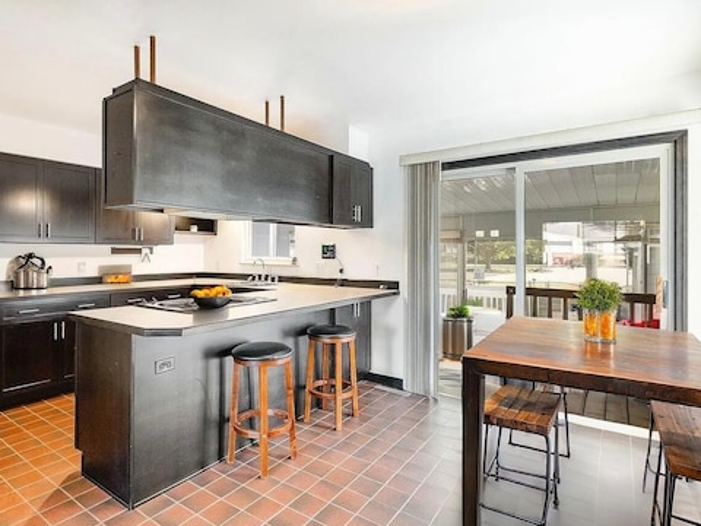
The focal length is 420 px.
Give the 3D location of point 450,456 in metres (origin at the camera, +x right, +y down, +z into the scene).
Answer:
(0.64, 1.26, 2.88)

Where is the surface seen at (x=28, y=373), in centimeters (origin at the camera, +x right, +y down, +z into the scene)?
(-274, 94, 332)

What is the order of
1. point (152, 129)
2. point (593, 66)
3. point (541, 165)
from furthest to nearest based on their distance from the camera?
1. point (541, 165)
2. point (593, 66)
3. point (152, 129)

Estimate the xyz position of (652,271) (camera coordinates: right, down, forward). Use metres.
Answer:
(2.27, 0.06, 3.51)

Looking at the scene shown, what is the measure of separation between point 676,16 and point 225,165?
2.59 metres

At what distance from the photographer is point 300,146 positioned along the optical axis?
134 inches

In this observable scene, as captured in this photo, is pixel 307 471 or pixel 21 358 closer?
pixel 307 471

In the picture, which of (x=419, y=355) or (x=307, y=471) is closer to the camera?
(x=307, y=471)

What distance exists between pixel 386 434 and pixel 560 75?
9.23ft

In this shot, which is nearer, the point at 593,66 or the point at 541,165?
the point at 593,66

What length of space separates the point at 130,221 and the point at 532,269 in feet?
13.4

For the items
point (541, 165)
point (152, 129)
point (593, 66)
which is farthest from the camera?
point (541, 165)

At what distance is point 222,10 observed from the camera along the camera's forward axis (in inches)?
80.2

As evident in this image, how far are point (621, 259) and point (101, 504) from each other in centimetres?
397

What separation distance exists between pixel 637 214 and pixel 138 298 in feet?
15.0

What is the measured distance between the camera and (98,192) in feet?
13.5

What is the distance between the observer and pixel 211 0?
1.94 metres

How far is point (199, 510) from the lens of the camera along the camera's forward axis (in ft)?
6.93

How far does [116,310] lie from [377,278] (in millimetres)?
2482

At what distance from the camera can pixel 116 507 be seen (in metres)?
2.08

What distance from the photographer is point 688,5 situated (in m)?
2.23

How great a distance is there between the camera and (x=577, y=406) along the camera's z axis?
3754mm

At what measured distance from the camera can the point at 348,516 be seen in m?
2.16
